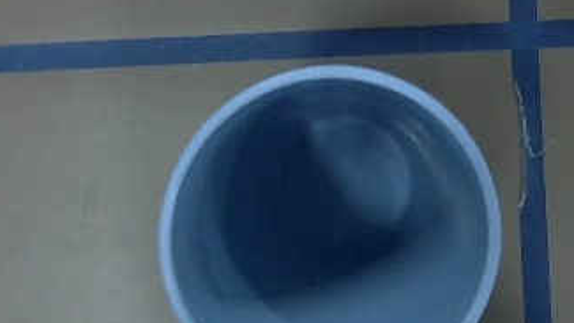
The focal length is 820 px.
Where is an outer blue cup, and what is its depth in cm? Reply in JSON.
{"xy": [331, 221], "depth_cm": 28.7}
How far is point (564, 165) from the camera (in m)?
0.29
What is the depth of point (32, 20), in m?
0.29
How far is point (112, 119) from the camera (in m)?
0.29
